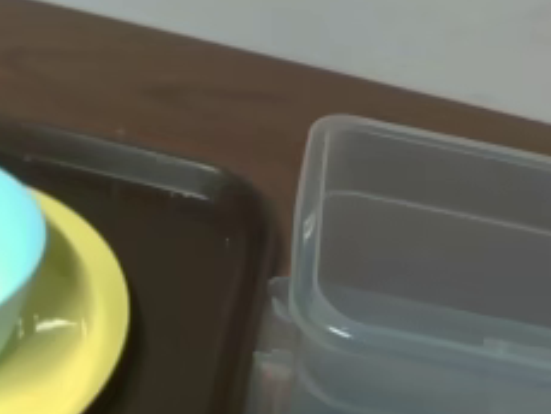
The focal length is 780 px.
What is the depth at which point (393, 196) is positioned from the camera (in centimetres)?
33.0

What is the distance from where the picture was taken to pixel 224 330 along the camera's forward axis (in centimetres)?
34.5

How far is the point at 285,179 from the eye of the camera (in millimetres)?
462

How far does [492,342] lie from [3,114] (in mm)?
304

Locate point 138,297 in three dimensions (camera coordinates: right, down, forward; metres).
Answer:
(-0.061, 0.040, 0.352)

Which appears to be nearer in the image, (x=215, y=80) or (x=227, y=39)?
(x=215, y=80)

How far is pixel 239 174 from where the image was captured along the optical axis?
0.457 m

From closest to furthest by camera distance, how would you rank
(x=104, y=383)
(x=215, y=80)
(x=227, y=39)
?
1. (x=104, y=383)
2. (x=215, y=80)
3. (x=227, y=39)

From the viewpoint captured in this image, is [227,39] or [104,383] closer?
[104,383]

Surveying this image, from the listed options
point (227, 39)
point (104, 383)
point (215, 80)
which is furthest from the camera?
point (227, 39)

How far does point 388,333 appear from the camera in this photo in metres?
0.219

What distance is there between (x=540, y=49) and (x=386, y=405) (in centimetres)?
42.4

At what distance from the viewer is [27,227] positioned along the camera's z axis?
308 millimetres

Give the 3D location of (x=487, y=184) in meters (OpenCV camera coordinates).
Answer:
(0.088, -0.010, 0.324)

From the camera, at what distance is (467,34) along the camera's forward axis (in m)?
0.580

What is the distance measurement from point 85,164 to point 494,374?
0.272 metres

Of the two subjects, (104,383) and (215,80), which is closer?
(104,383)

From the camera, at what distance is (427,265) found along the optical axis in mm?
360

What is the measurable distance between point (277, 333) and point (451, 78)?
332mm

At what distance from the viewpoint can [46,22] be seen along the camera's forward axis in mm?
579

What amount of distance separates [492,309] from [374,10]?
28.5cm

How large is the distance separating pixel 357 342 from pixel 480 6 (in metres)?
0.417

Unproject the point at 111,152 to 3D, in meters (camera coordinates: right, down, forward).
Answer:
(-0.089, -0.030, 0.425)
